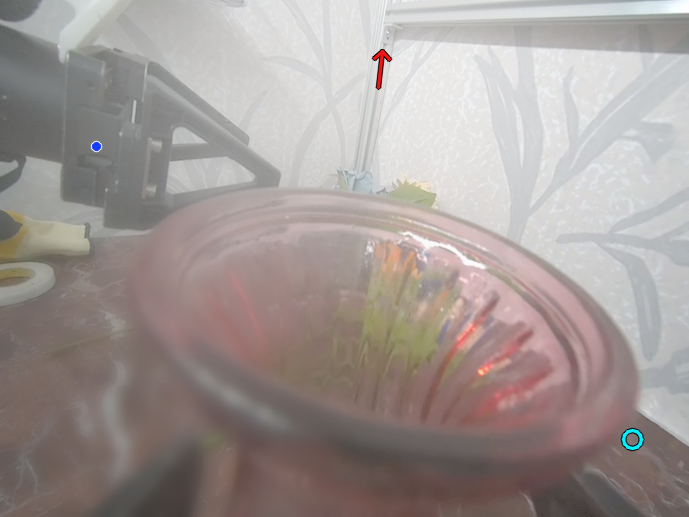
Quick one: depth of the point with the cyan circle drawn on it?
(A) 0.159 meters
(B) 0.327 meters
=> B
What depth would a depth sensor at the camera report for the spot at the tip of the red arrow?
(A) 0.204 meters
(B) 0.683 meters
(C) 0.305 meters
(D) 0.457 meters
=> B
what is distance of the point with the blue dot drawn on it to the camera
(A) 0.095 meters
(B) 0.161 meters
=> B
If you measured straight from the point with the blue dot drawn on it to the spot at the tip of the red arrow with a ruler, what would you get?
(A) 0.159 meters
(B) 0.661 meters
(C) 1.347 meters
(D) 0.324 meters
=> B
